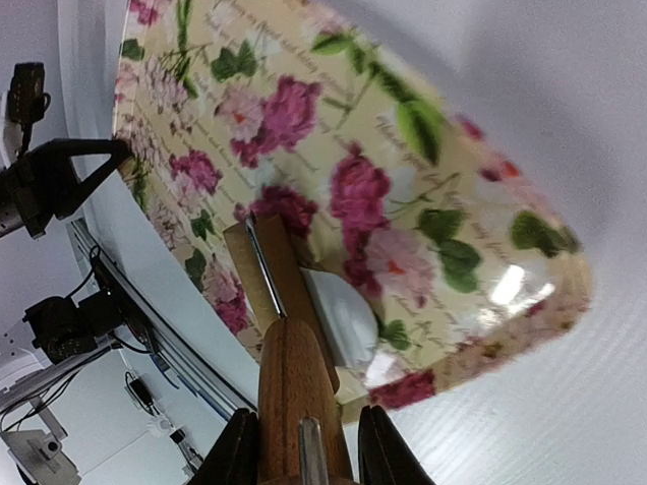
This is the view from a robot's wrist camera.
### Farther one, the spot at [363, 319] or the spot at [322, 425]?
spot at [363, 319]

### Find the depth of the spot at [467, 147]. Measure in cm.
10.0

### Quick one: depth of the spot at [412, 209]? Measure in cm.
12.1

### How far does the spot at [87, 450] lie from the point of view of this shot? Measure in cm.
112.4

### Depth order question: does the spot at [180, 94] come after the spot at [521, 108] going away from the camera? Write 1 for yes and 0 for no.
1

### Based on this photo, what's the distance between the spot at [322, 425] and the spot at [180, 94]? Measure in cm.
17.9

